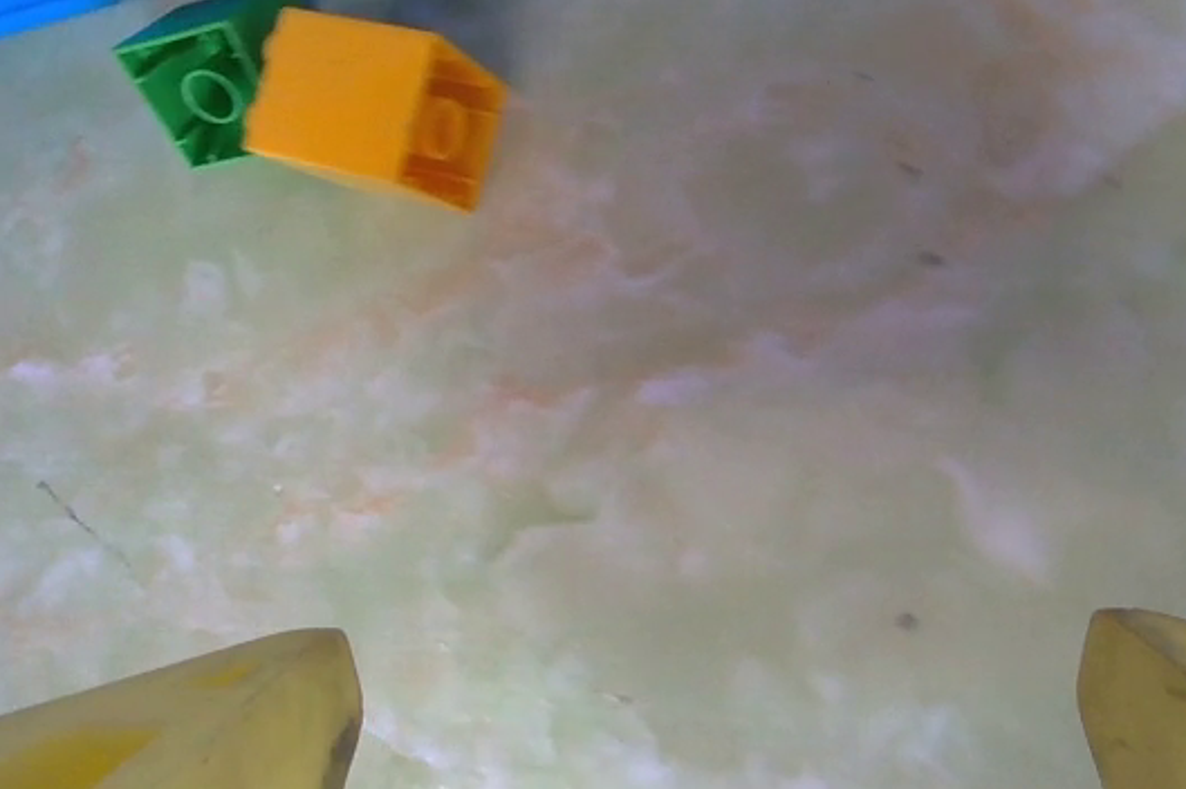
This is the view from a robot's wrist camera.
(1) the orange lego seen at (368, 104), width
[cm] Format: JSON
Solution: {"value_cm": 3.2}
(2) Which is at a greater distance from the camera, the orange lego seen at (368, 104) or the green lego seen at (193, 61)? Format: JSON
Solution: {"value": "green lego"}
